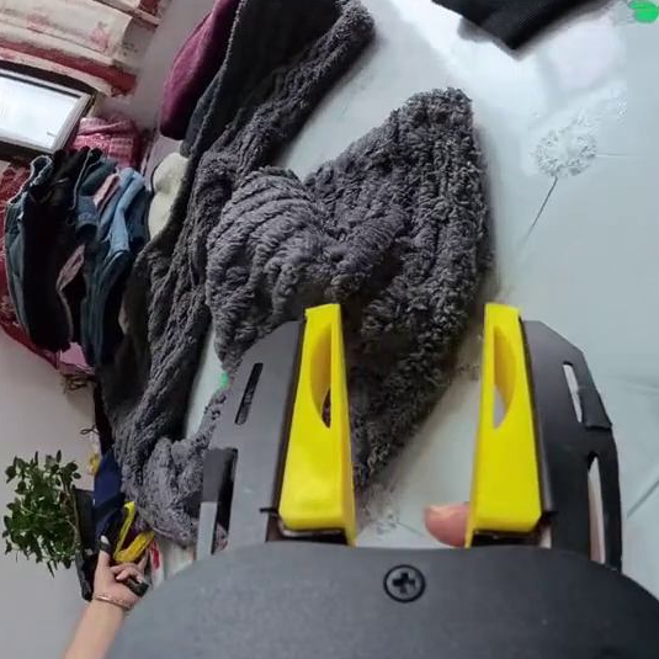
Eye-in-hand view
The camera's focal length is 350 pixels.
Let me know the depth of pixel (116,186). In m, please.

0.630 meters

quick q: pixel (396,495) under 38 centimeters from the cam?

yep

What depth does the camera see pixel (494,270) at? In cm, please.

17.1 centimeters

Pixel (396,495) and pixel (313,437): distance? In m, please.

0.157 meters

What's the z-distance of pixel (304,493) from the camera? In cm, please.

6.8 centimeters

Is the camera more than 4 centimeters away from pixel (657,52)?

yep

